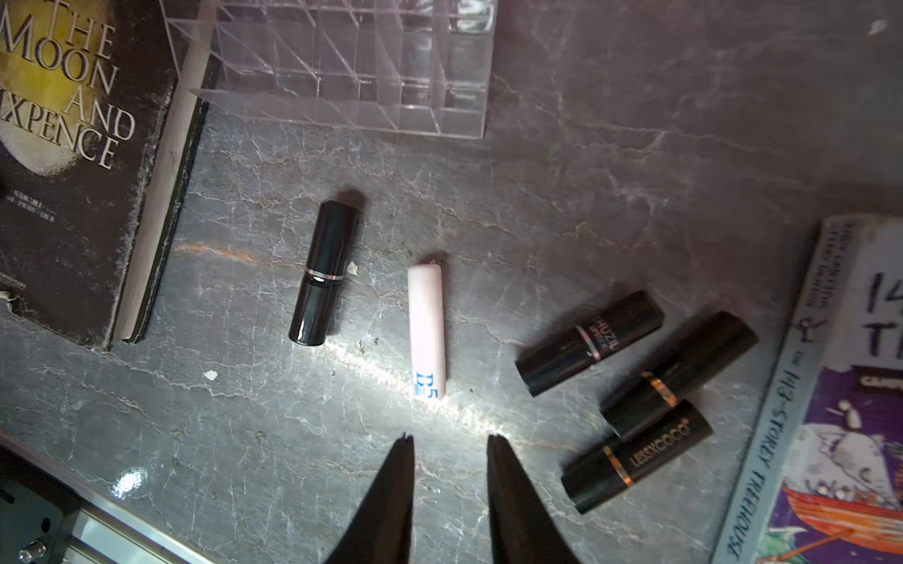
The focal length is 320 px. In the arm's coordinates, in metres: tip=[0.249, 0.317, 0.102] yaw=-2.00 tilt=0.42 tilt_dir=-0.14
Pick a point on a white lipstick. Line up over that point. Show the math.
White lipstick: pixel (425, 332)
Going straight down, the gripper lands at: (466, 358)
Offset right in the picture ~ -0.021 m
Offset up in the picture ~ 0.018 m
Picture right, in the arm's axes = (cos(yaw), sin(yaw)) = (cos(-2.00), sin(-2.00)) = (-0.416, -0.909)
Picture up, in the arm's axes = (-sin(yaw), cos(yaw)) = (0.909, -0.416)
Move = offset right * picture right + offset up * picture up = -0.021 * (-0.416, -0.909) + 0.018 * (0.909, -0.416) = (0.025, 0.012) m
New position = tip + move = (0.249, 0.317) + (0.025, 0.012) = (0.274, 0.329) m
Distance to move = sqrt(0.025**2 + 0.012**2) = 0.028 m
Lined up to begin with (within 0.02 m)? 0.028 >= 0.02, so no
